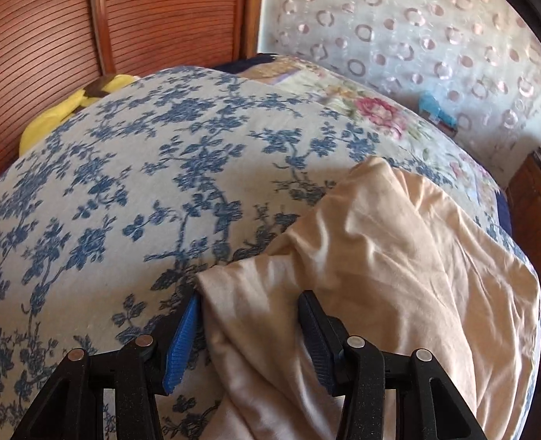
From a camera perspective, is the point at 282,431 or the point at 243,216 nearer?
the point at 282,431

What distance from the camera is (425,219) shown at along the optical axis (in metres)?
0.18

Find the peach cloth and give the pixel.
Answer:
(391,256)

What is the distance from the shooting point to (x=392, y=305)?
0.326 feet

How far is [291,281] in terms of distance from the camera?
119mm

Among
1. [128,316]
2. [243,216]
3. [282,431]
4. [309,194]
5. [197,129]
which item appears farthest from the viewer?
[197,129]

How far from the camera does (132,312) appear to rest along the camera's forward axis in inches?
4.39

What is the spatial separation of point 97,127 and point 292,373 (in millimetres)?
302

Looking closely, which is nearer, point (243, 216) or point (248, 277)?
point (248, 277)

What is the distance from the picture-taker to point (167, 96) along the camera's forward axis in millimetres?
257

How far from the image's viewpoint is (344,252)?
121 millimetres

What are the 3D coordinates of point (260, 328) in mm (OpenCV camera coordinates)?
(-4, 49, 102)

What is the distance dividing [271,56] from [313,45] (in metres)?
0.85

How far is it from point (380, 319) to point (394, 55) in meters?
1.97

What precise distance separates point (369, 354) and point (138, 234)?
0.478ft

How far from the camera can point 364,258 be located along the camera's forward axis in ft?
0.38

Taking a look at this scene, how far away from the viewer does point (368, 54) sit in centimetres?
141.6

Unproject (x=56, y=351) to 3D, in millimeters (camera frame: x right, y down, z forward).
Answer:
(-126, 77, 84)
